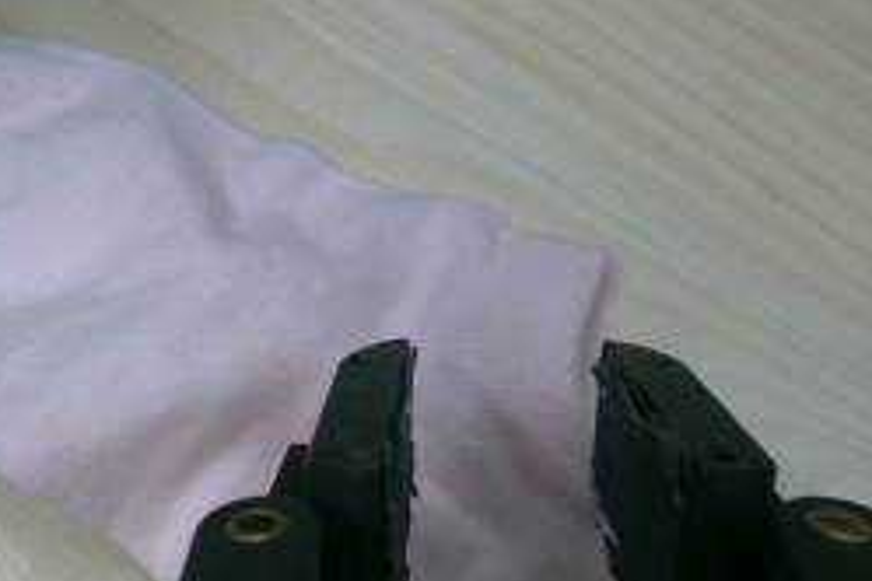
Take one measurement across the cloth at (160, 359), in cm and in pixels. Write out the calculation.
Real size ≈ 7.8 cm
Edges: (95, 523), (251, 133)
Size in pixels = √((251 − 95)² + (523 − 133)²) = 420 px
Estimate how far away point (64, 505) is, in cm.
12.5
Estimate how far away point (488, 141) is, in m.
0.152
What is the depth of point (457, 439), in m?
0.128
